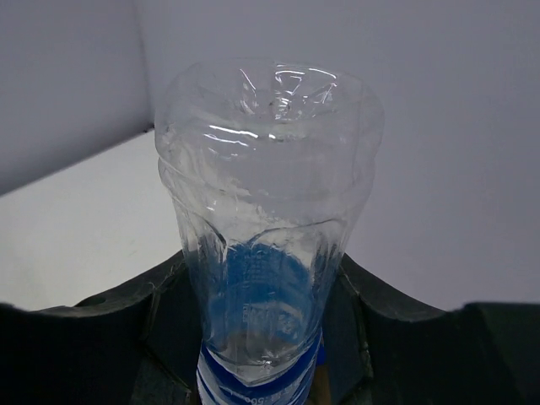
In the real scene, the point at x=61, y=18 and the point at x=95, y=274 are separated by 49 cm, point to point.
Measured from the camera, the point at x=33, y=116 is 69 cm away.
Measured from the camera, the point at x=433, y=67 is 36 cm away.
